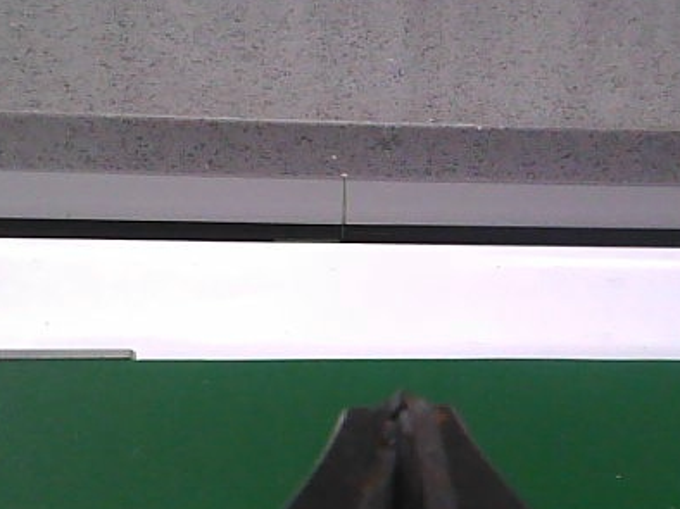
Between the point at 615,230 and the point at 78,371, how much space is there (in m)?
0.36

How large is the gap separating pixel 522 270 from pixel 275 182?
0.555 ft

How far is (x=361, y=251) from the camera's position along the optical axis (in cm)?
56.0

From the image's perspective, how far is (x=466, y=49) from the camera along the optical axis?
574mm

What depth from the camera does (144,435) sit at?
0.36 metres

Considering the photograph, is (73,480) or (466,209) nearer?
(73,480)

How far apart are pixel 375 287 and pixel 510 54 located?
0.607 feet

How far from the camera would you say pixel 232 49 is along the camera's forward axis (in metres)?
0.56

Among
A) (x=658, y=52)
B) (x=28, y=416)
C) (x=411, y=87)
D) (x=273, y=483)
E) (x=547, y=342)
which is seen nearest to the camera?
(x=273, y=483)

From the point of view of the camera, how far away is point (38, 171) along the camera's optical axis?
0.53m

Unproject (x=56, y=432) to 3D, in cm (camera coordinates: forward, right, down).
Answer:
(36.3, -11.8, 7.4)

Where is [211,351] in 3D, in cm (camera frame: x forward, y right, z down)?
(48.9, -7.3, 5.5)

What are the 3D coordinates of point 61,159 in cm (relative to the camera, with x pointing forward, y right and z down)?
(52.1, -16.5, -5.6)

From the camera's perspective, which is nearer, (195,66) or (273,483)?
(273,483)

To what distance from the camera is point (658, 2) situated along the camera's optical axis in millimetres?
638

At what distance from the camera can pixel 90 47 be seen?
22.10 inches

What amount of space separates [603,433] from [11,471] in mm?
245

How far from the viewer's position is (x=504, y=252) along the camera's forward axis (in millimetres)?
560

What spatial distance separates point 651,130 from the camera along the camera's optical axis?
49.8 cm

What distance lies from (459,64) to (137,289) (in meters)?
0.25

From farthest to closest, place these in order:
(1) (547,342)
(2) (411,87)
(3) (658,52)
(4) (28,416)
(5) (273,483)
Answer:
(3) (658,52)
(2) (411,87)
(1) (547,342)
(4) (28,416)
(5) (273,483)

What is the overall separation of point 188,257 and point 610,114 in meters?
0.28
